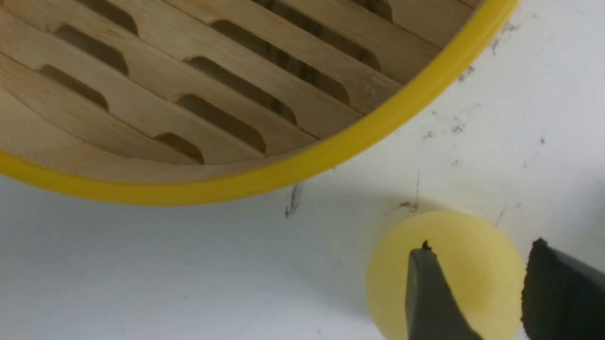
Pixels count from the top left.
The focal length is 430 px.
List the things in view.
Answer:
Slatted wooden item with yellow rim, pale yellow round object, dark gripper fingers, white marked surface
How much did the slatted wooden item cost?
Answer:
The photo can't show what it cost.
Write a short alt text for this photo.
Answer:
Gripper fingers over a pale yellow object near a slatted wooden item
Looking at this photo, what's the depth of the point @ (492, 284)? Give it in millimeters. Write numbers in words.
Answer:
One hundred thirty-three millimetres.
